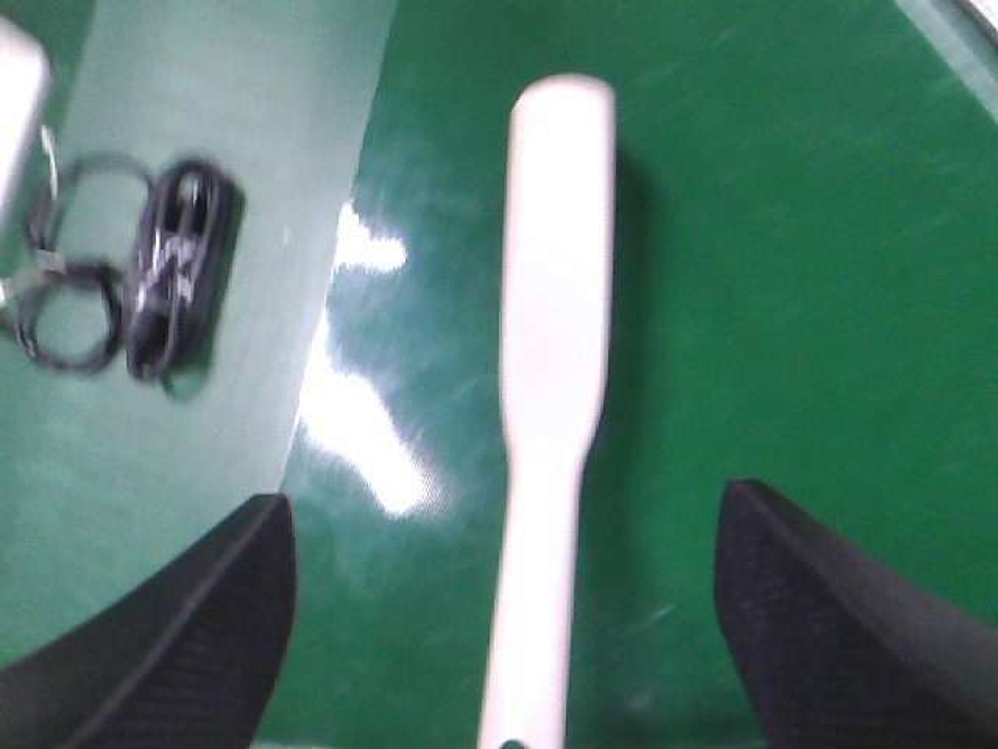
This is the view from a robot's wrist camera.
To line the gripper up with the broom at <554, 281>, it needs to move 0.8 in right.
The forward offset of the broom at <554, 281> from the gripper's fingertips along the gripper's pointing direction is 6.5 in.
